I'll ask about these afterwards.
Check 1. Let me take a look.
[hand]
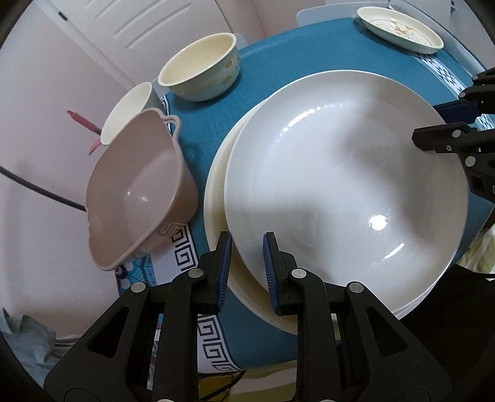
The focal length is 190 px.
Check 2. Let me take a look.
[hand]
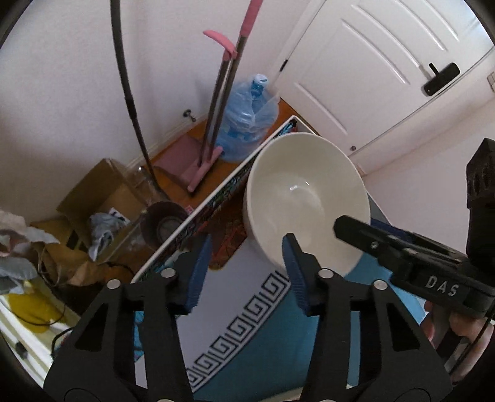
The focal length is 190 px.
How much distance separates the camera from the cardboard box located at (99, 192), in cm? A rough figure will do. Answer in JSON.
{"value_cm": 64}

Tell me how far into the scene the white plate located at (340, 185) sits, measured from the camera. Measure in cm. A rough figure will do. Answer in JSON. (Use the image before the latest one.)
{"value_cm": 14}

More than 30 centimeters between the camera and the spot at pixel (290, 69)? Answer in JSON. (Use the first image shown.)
{"value": false}

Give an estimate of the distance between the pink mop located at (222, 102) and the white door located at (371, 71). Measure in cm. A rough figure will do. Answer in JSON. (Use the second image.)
{"value_cm": 88}

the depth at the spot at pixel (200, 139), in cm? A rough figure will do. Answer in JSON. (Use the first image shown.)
{"value_cm": 23}

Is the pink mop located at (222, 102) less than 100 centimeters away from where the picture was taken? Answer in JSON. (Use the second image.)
{"value": true}

